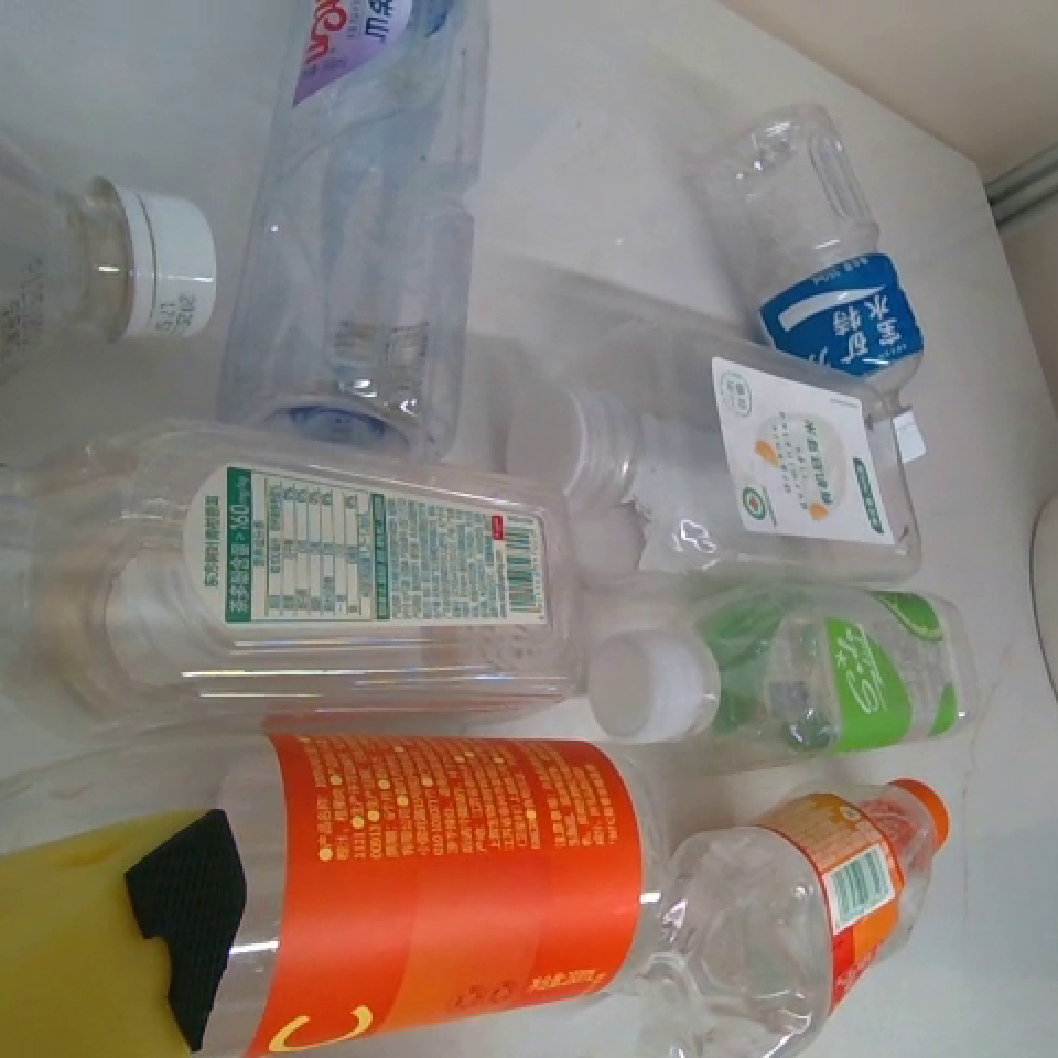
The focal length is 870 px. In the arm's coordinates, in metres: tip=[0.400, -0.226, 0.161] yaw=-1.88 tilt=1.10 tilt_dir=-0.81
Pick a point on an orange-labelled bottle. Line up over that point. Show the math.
Orange-labelled bottle: at (452, 891)
Spot straight below the gripper: (329, 885)
Gap right in the picture ~ 0.024 m
Gap up in the picture ~ 0.000 m
Picture right, in the arm's axes = (cos(yaw), sin(yaw)) = (cos(-1.88), sin(-1.88)) = (-0.304, -0.953)
Picture up, in the arm's axes = (-sin(yaw), cos(yaw)) = (0.953, -0.304)
Move = gap right * picture right + gap up * picture up = 0.024 * (-0.304, -0.953) + 0.000 * (0.953, -0.304) = (-0.007, -0.023) m
Goal = tip + move = (0.400, -0.226) + (-0.007, -0.023) = (0.393, -0.249) m
Distance to move = sqrt((-0.007)**2 + (-0.023)**2) = 0.024 m
Lined up before the move (within 0.02 m)? 0.024 >= 0.02, so no
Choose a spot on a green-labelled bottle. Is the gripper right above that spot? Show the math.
Green-labelled bottle: at (827, 673)
Spot straight below the gripper: (329, 885)
Gap right in the picture ~ 0.152 m
Gap up in the picture ~ 0.067 m
Picture right, in the arm's axes = (cos(yaw), sin(yaw)) = (cos(-1.88), sin(-1.88)) = (-0.304, -0.953)
Picture up, in the arm's axes = (-sin(yaw), cos(yaw)) = (0.953, -0.304)
Move = gap right * picture right + gap up * picture up = 0.152 * (-0.304, -0.953) + 0.067 * (0.953, -0.304) = (0.018, -0.165) m
Goal = tip + move = (0.400, -0.226) + (0.018, -0.165) = (0.418, -0.391) m
Distance to move = sqrt(0.018**2 + (-0.165)**2) = 0.166 m
Lined up (within 0.02 m)? 0.166 >= 0.02, so no
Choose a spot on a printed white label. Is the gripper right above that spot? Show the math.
Printed white label: at (320, 587)
Spot straight below the gripper: (329, 885)
Gap right in the picture ~ -0.010 m
Gap up in the picture ~ 0.052 m
Picture right, in the arm's axes = (cos(yaw), sin(yaw)) = (cos(-1.88), sin(-1.88)) = (-0.304, -0.953)
Picture up, in the arm's axes = (-sin(yaw), cos(yaw)) = (0.953, -0.304)
Move = gap right * picture right + gap up * picture up = -0.010 * (-0.304, -0.953) + 0.052 * (0.953, -0.304) = (0.053, -0.006) m
Goal = tip + move = (0.400, -0.226) + (0.053, -0.006) = (0.453, -0.232) m
Distance to move = sqrt(0.053**2 + (-0.006)**2) = 0.053 m
Lined up (within 0.02 m)? 0.053 >= 0.02, so no
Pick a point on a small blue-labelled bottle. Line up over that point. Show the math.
Small blue-labelled bottle: at (827, 265)
Spot straight below the gripper: (329, 885)
Gap right in the picture ~ 0.177 m
Gap up in the picture ~ 0.249 m
Picture right, in the arm's axes = (cos(yaw), sin(yaw)) = (cos(-1.88), sin(-1.88)) = (-0.304, -0.953)
Picture up, in the arm's axes = (-sin(yaw), cos(yaw)) = (0.953, -0.304)
Move = gap right * picture right + gap up * picture up = 0.177 * (-0.304, -0.953) + 0.249 * (0.953, -0.304) = (0.183, -0.244) m
Goal = tip + move = (0.400, -0.226) + (0.183, -0.244) = (0.583, -0.470) m
Distance to move = sqrt(0.183**2 + (-0.244)**2) = 0.305 m
Lined up before the move (within 0.02 m)? 0.305 >= 0.02, so no
